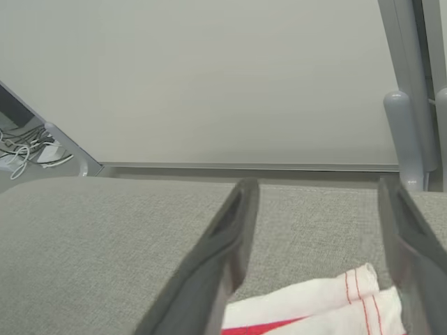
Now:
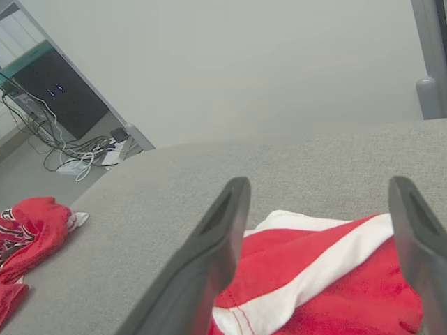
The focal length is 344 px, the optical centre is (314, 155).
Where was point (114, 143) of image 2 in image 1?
[51, 136]
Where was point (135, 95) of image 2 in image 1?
[50, 91]
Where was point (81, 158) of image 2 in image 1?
[16, 153]
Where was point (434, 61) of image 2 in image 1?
[407, 71]
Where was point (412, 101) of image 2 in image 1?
[379, 119]
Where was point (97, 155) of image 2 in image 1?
[34, 150]
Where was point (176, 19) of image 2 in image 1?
[72, 1]
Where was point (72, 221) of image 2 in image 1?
out of view
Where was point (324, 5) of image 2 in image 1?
out of view
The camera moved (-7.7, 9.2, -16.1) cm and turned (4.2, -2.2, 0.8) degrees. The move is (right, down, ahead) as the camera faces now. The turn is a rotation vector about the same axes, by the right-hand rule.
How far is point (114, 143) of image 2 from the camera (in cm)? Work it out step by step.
Match in image 1: (51, 136)
Lens distortion: small
Corrected for the turn = (51, 136) rotated by (-4.2, 2.2, -0.8) degrees = (72, 165)
Disparity in x = 72 - 114 = -42 px
Pixels from centre = 72 - 314 = -242 px
Depth = (focal length * move right - pixels from centre * move ahead) / disparity = (344 * (-7.7) - (-242) * (-16.1)) / (-42) = (-2648.8 - 3896.2) / (-42) = -6545 / (-42) = 155.8 cm
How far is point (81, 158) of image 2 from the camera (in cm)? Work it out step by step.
Match in image 1: (16, 153)
Lens distortion: too large to triangulate
Depth by eye ~ 160.3 cm
